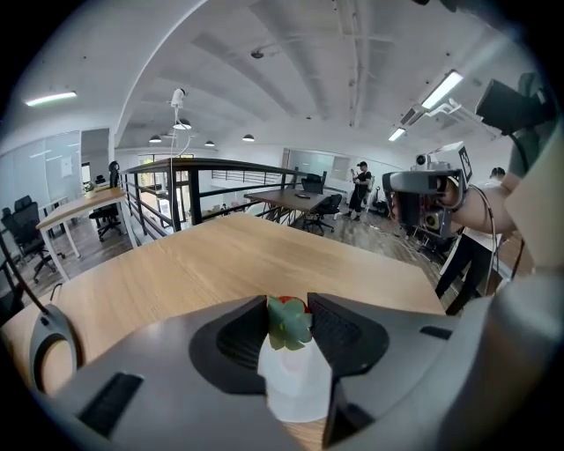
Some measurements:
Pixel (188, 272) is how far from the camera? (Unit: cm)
24.2 centimetres

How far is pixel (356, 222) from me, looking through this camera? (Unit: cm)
354.4 centimetres

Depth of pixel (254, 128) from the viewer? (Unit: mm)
5776 millimetres

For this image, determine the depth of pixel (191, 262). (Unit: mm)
274 millimetres

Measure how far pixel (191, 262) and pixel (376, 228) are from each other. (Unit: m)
4.183 metres

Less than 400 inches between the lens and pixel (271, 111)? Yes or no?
yes

